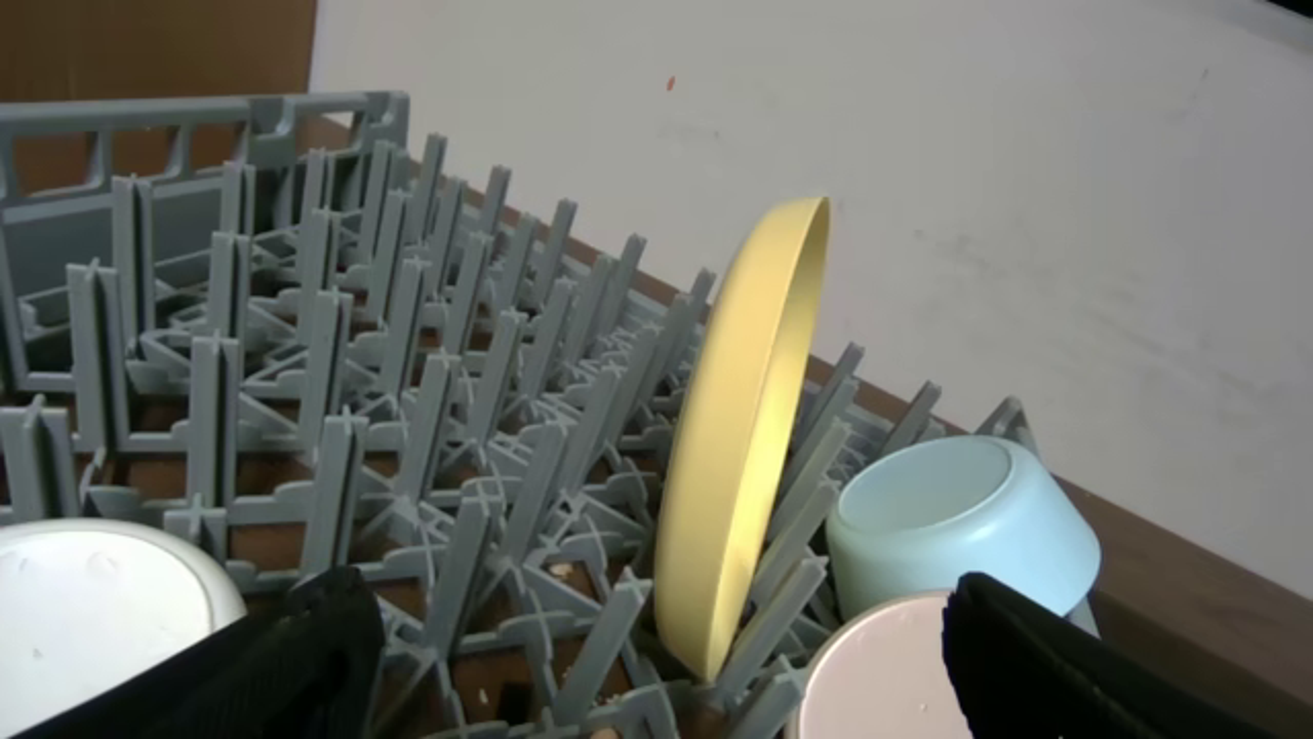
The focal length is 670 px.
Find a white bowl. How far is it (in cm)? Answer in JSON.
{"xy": [955, 510], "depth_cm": 27.3}
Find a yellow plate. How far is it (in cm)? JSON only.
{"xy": [745, 389], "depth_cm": 17.7}
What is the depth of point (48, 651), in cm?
10.3
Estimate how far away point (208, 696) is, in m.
0.062
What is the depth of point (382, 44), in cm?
62.7
